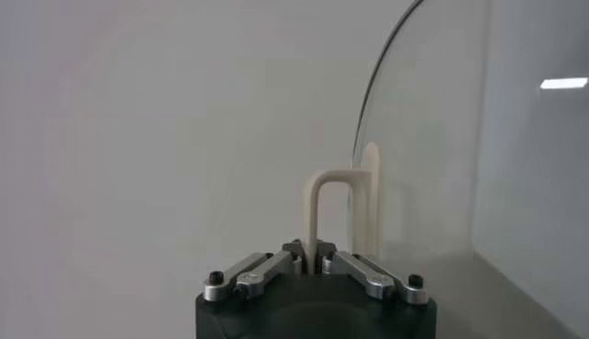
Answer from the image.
Distance (the spot at (91, 200), the spot at (1, 225)) (millimeters):
243
the spot at (1, 225) depth (from camera) (millimeters):
693
the spot at (195, 137) distance to camera (millimeters):
606
the spot at (39, 27) camera range (millimeters):
585
range the spot at (146, 209) to the spot at (73, 178) (millimeters):
177
Euclidean the spot at (195, 137)–the spot at (39, 27) (millimeters):
368
the spot at (73, 178) distance to camera (millimeters):
652
